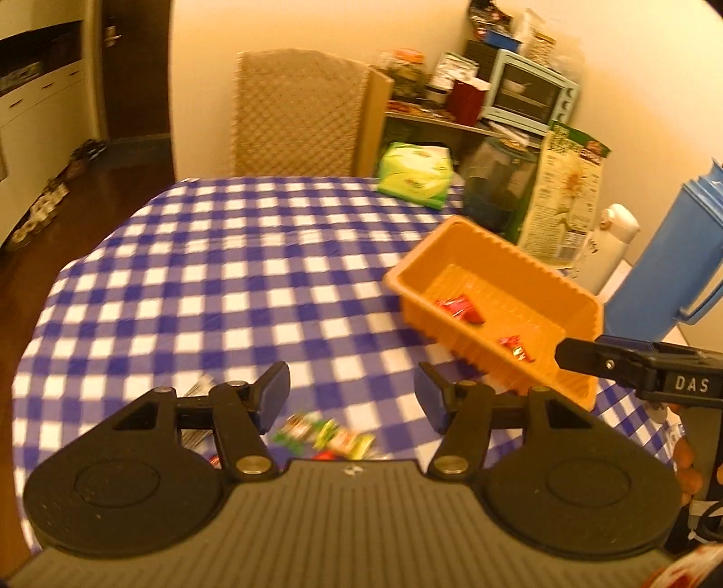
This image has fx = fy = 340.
the surface at column 103, row 137 range from camera ... 2219 mm.
range to the surface at column 333, row 301 ... 411 mm.
the surface at column 279, row 153 camera range ... 1079 mm.
